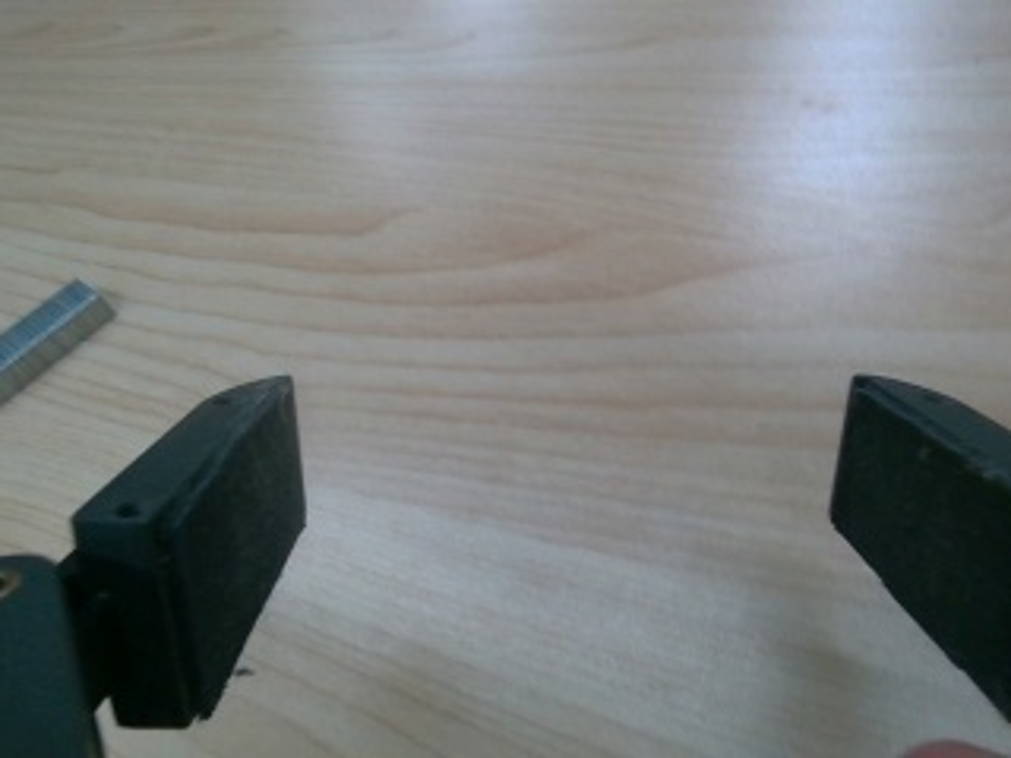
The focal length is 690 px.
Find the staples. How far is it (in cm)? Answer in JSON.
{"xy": [36, 342], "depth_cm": 17.2}
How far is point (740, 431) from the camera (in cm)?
13.7
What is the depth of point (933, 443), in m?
0.077
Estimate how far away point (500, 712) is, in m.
0.112
